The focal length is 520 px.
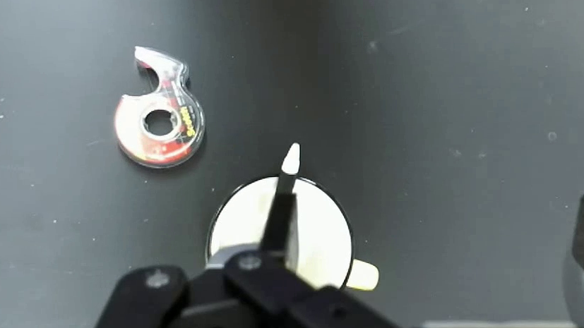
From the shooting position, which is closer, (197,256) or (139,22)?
(197,256)

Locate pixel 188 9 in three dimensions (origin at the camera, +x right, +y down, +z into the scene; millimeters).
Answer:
(-86, -130, 444)

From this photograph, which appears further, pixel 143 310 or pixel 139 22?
pixel 139 22

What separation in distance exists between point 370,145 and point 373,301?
13.4 centimetres

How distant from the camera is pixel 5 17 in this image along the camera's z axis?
0.409 meters

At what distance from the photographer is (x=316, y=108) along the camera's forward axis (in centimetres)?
45.3

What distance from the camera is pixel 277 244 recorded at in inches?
5.00

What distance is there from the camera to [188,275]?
1.319 feet

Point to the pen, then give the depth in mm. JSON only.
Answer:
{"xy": [292, 161], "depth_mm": 327}

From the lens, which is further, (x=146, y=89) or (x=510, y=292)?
(x=510, y=292)

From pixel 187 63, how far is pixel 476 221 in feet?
0.957

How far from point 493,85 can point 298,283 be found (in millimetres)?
457

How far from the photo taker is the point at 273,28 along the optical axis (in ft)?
1.506

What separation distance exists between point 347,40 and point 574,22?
0.276m

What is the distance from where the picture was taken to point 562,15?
0.544 metres

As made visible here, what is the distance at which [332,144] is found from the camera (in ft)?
1.476

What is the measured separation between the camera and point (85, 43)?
41.9 centimetres

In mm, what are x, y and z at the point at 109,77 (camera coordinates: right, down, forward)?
(-141, -67, 418)
